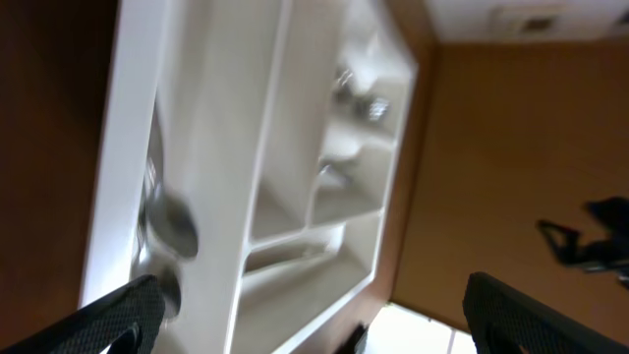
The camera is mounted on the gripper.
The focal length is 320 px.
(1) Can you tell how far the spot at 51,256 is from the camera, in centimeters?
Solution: About 14.8 centimeters.
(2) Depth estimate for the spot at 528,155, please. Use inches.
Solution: About 33.6 inches.
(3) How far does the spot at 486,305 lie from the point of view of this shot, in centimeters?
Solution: About 8.4 centimeters.
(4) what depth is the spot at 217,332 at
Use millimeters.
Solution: About 204 millimeters.
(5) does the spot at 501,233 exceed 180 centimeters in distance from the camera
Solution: No.
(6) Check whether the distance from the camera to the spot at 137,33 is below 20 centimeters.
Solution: Yes.
